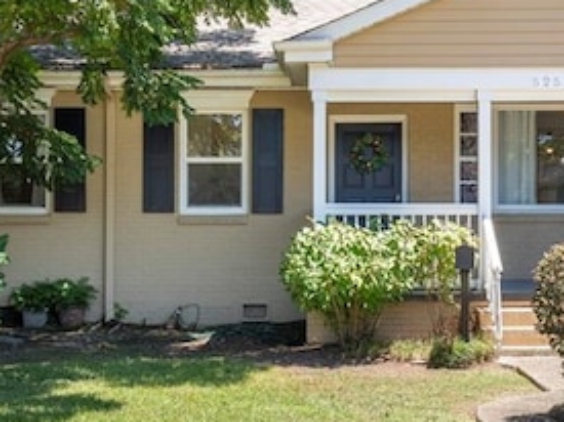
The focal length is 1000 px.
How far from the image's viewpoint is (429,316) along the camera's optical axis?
11731 mm

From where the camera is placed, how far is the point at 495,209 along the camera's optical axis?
46.2 ft

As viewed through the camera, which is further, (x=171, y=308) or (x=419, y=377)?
(x=171, y=308)

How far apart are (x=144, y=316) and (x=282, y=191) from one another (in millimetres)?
2565

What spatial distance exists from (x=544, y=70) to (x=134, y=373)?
6.21 m

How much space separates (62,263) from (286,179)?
3.28 meters

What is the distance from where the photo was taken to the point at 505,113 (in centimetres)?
1447

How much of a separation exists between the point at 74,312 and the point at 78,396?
5024mm

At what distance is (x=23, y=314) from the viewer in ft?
44.8

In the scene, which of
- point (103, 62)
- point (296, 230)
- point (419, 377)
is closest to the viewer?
point (419, 377)

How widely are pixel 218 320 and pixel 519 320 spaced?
4.32 metres

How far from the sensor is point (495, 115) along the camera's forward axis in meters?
14.4

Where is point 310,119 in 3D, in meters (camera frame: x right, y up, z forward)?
(0.40, 1.26, 13.79)

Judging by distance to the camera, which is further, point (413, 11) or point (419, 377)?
point (413, 11)

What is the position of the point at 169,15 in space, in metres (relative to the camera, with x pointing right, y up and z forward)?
(-1.19, 2.06, 10.61)

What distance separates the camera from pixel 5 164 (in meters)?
12.9

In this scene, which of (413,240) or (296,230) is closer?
(413,240)

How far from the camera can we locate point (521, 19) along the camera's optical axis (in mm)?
12249

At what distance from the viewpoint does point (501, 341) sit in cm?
1105

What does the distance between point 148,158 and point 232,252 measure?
1.74m

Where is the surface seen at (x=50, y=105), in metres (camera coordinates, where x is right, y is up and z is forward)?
(-3.17, 1.45, 13.84)

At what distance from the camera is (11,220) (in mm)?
13848

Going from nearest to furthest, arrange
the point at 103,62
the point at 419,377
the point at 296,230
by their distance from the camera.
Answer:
the point at 419,377 → the point at 103,62 → the point at 296,230
